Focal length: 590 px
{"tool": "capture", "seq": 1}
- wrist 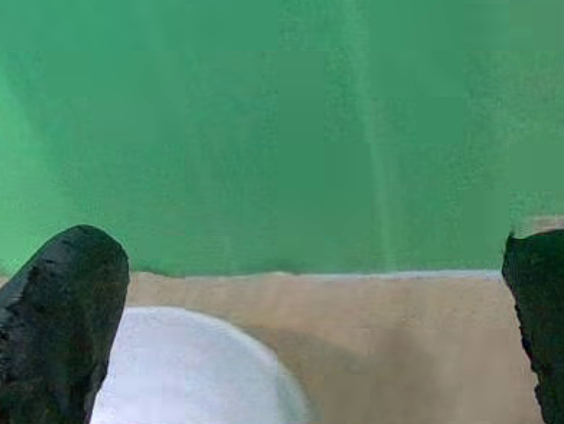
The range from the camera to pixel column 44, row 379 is 6.9 cm.
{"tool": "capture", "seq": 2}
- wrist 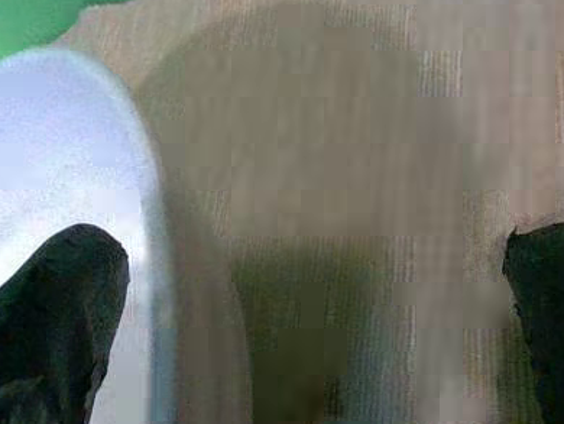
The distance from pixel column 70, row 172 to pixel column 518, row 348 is 12.3 cm.
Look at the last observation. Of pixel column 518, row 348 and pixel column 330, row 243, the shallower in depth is pixel column 518, row 348.
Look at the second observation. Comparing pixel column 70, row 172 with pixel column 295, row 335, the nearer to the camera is pixel column 295, row 335.
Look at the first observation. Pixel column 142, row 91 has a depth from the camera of 26.7 cm.
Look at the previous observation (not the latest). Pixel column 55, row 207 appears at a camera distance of 33.0 cm.
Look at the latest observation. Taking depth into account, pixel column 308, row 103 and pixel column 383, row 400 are 7.6 cm apart.
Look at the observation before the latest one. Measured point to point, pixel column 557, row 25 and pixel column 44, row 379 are 20.1 cm apart.
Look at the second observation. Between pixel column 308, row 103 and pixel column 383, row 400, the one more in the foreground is pixel column 383, row 400.
